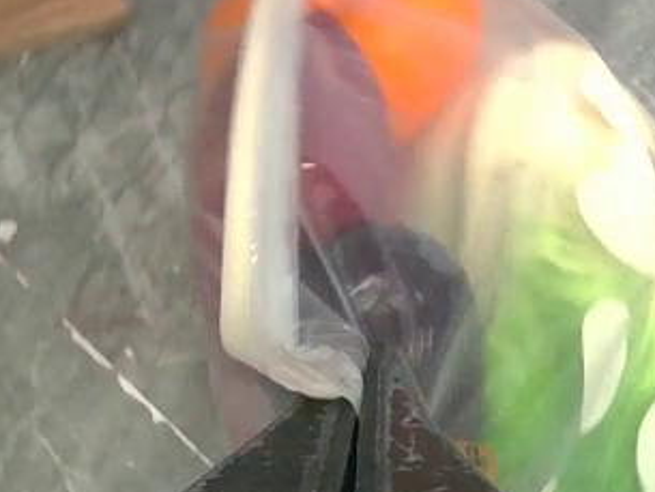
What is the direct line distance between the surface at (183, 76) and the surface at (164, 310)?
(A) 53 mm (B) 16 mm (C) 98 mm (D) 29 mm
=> C
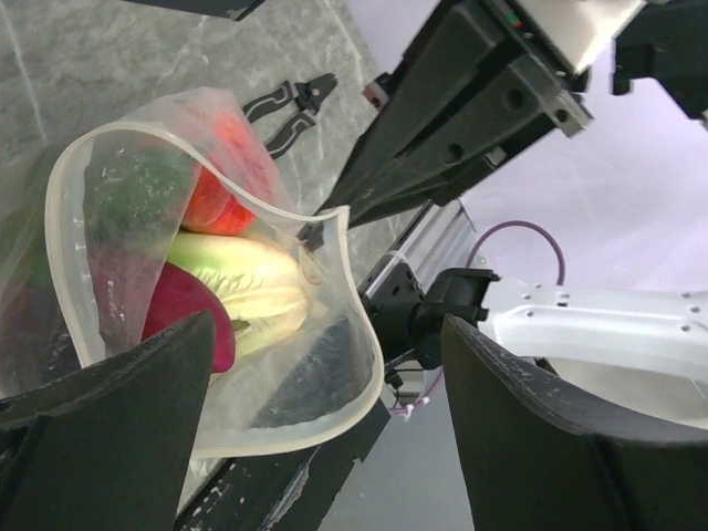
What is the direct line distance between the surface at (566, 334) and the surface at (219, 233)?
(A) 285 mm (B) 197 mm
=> A
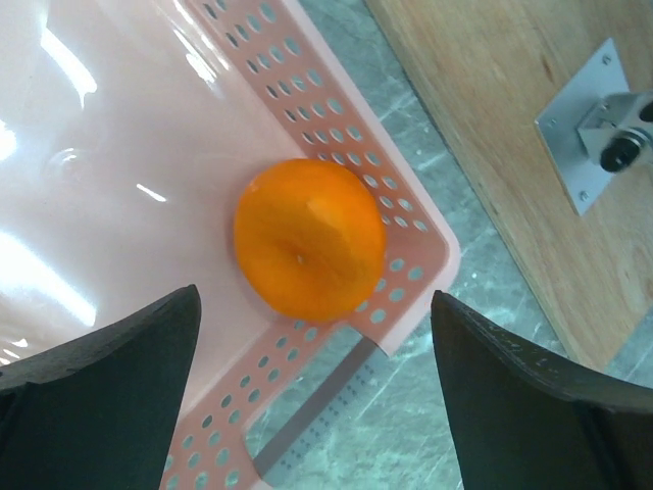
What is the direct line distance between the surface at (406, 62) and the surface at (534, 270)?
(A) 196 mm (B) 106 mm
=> A
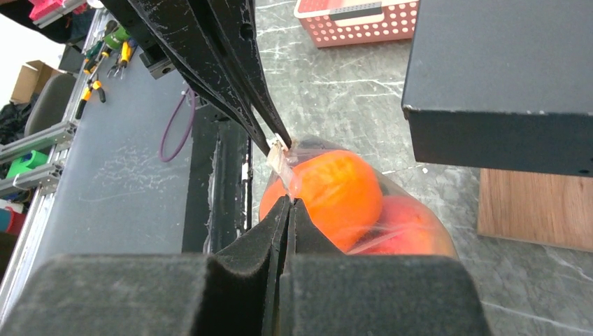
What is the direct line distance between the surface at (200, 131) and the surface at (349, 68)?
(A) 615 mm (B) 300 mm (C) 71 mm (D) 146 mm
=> B
